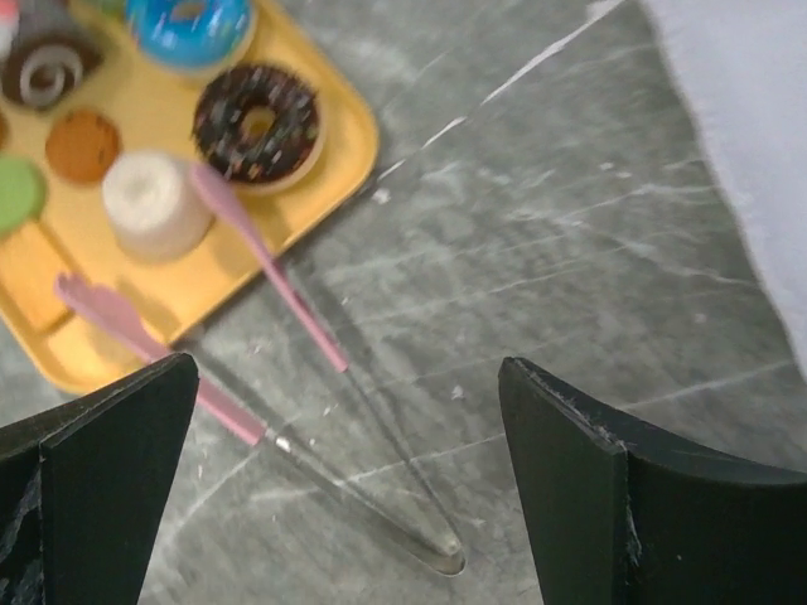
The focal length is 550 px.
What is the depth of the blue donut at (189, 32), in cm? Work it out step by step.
Actual span ≈ 5.8 cm
Opposite edges: (135, 35), (247, 35)
Span in the image = 247 - 135 = 112 px
Distance from the camera = focal length * actual span / span in the image = 550 * 5.8 / 112 = 28.5 cm
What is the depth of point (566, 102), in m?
0.299
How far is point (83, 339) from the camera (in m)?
0.296
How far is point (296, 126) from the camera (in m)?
0.273
